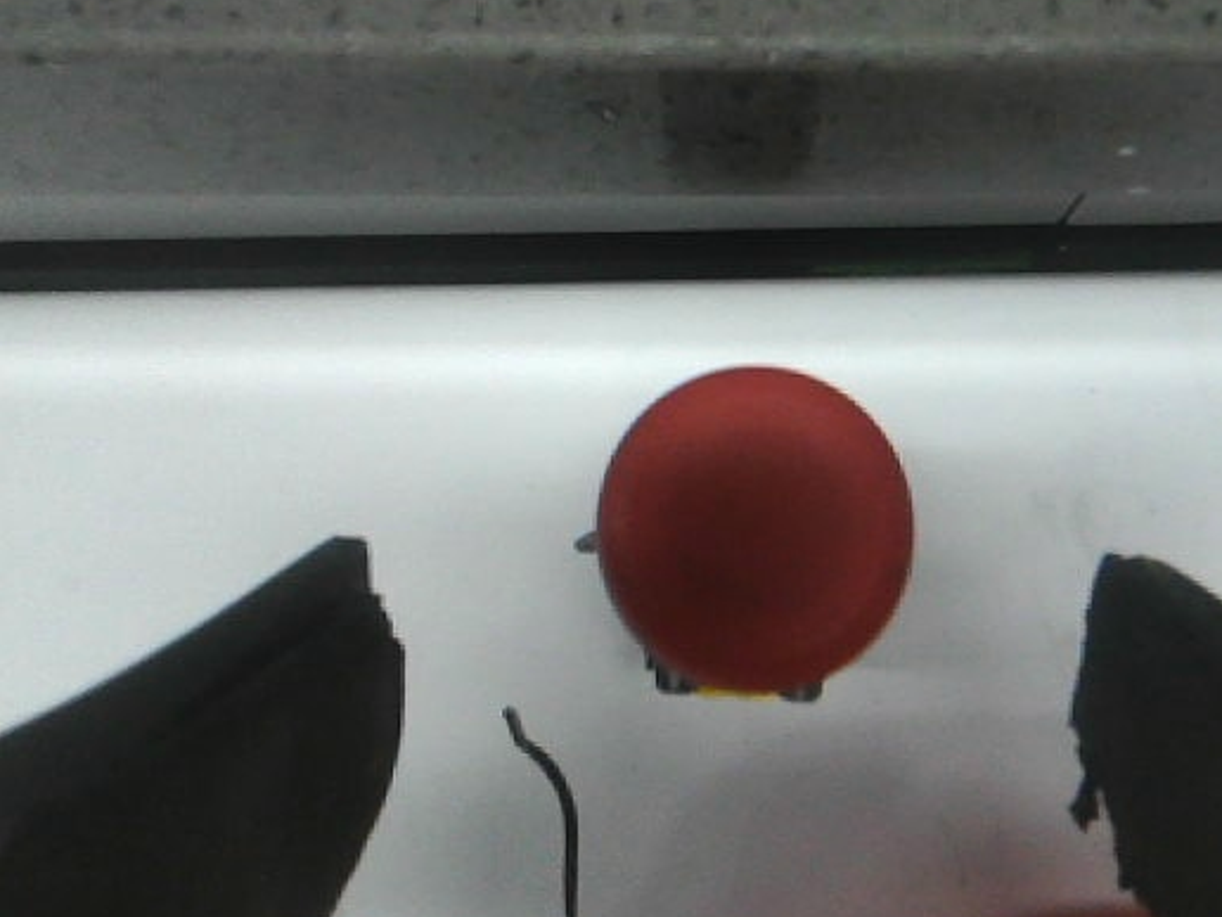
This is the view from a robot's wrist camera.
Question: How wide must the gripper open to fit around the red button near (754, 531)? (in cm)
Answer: Approximately 3.9 centimetres.

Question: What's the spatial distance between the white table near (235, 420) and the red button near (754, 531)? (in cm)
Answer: Approximately 12.3 centimetres.

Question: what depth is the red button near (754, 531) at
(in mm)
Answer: Approximately 137 millimetres.

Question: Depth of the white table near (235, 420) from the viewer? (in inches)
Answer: Approximately 8.5 inches.

